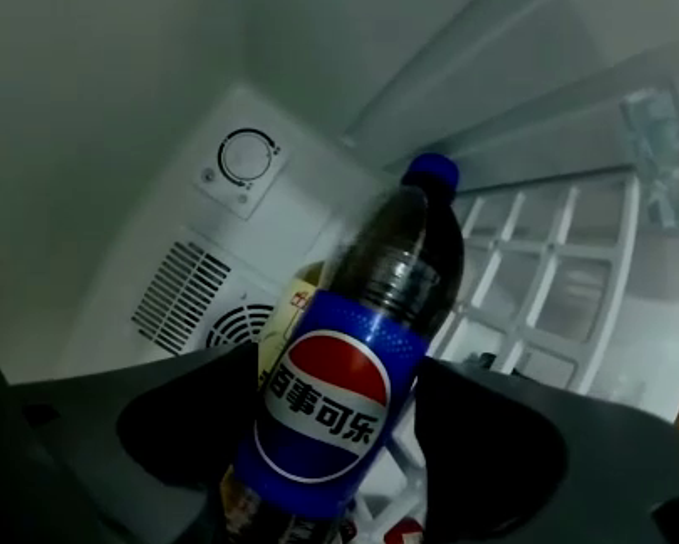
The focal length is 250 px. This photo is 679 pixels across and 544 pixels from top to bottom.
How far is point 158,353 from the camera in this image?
0.628ft

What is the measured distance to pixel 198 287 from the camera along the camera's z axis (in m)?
0.194

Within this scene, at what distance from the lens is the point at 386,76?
0.108 meters

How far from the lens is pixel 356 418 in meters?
0.080

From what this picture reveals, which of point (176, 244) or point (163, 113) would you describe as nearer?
point (163, 113)

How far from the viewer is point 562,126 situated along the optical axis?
0.245 feet

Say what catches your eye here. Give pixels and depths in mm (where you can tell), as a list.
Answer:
- thermostat dial (250, 158): 188 mm
- dark cola bottle (389, 264): 85 mm
- white wire shelf (565, 274)
- yellowish pack (290, 308): 163 mm

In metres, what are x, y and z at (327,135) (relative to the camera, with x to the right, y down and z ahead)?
(-0.010, -0.112, 0.189)

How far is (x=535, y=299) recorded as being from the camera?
0.280 feet

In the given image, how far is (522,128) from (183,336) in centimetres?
26.9

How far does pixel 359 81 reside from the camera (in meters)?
0.122

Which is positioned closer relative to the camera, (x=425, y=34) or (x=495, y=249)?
(x=425, y=34)

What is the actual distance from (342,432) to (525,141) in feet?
0.475

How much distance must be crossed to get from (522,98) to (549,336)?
0.315 ft

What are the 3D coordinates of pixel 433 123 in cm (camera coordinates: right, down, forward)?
(5.4, -8.3, 12.2)

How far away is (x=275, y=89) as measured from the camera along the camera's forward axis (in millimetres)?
168

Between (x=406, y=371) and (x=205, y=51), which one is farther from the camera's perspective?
(x=205, y=51)

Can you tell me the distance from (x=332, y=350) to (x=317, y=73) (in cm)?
16.1
